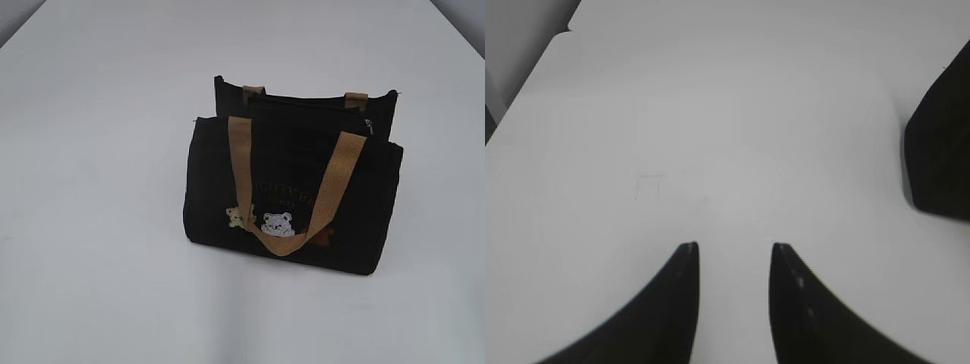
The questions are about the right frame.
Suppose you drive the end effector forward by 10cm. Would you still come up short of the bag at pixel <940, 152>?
Yes.
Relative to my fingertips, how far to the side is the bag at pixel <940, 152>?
Right: 20cm.
